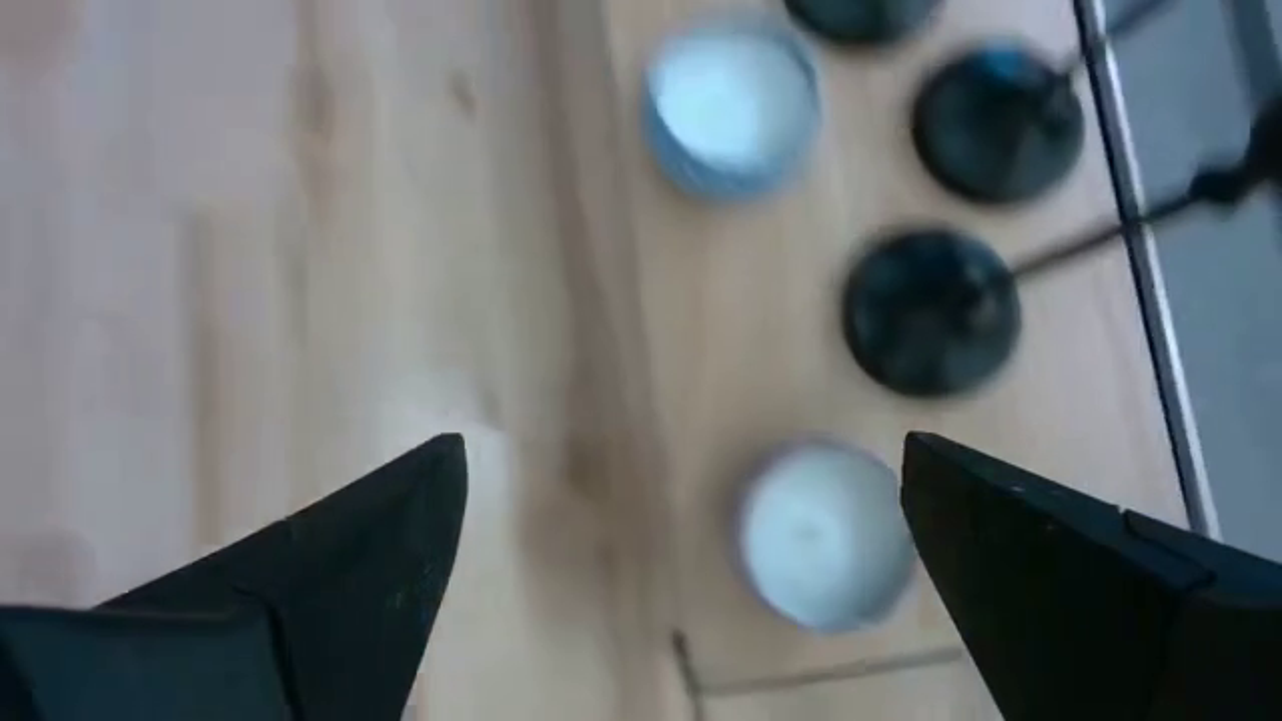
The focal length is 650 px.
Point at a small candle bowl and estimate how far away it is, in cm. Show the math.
Position in the image: (812, 529)
Edges: (796, 445), (848, 630)
Apparent size = √((848 − 796)² + (630 − 445)²) = 192 px
Real size ≈ 6.5 cm
Distance = focal length × real size / apparent size = 650 × 6.5 / 192 = 22.0 cm
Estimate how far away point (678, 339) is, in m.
0.243
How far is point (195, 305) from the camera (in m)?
0.278
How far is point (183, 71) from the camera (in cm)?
28.9
